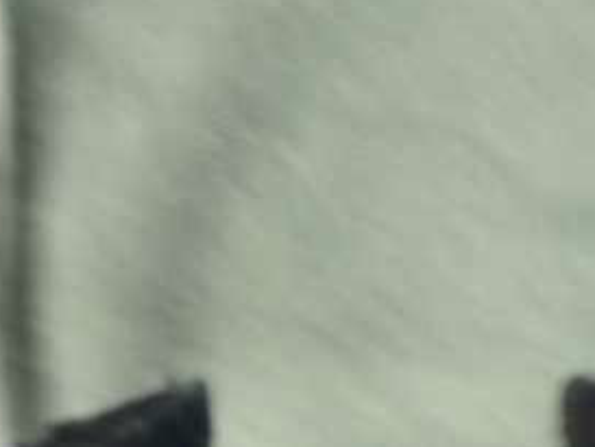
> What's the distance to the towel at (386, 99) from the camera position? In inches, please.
12.8 inches
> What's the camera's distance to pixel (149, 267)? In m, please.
0.322 metres
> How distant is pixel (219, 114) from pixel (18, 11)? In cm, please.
5.2 centimetres
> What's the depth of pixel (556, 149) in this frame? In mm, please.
318 millimetres
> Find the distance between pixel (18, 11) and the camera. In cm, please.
33.4 centimetres
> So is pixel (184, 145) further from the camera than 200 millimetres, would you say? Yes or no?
Yes
